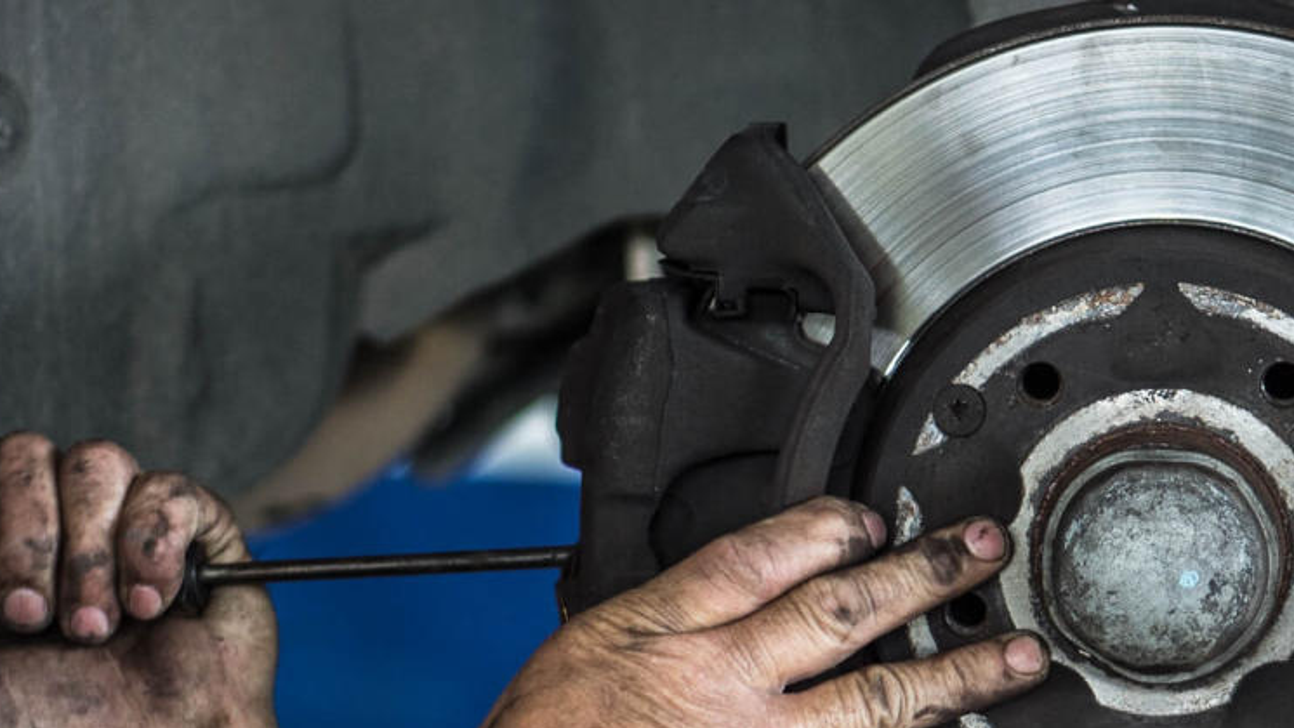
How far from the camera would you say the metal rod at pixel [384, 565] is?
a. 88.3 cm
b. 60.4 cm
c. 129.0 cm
a. 88.3 cm

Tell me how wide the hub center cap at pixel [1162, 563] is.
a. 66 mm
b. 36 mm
a. 66 mm

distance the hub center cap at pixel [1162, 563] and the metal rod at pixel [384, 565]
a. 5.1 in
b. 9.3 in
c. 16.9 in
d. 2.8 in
b. 9.3 in

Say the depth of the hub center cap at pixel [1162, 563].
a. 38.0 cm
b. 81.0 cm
b. 81.0 cm

